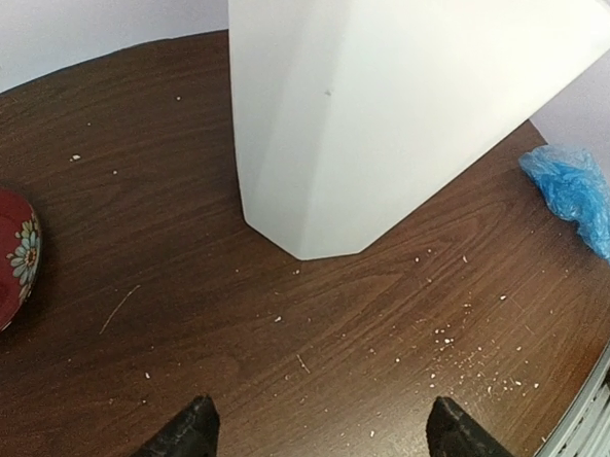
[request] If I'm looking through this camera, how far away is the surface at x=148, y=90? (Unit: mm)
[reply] 375 millimeters
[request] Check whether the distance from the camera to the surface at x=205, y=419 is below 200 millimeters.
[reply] yep
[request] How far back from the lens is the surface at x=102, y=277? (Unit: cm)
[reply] 26.9 centimeters
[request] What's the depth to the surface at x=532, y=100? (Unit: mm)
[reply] 131 millimeters
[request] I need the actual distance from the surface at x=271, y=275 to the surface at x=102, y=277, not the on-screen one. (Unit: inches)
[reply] 6.1 inches
